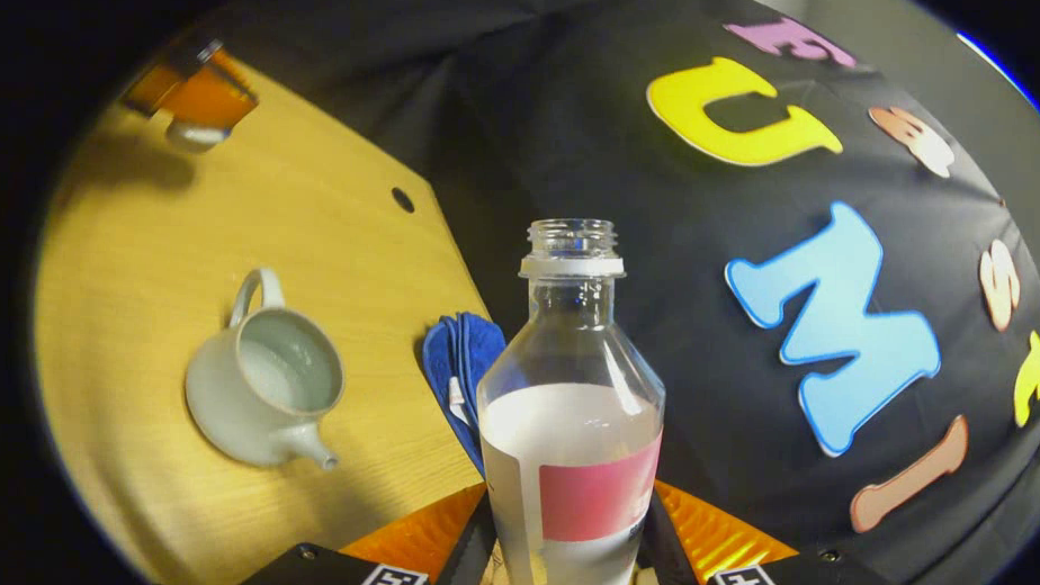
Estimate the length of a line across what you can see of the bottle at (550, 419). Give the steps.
Physical size ≈ 4.7 cm
Edge pixels: (480, 419), (662, 419)
Apparent size = 662 - 480 = 182 px
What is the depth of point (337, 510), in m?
0.14
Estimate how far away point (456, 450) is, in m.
0.25
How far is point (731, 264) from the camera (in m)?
0.38
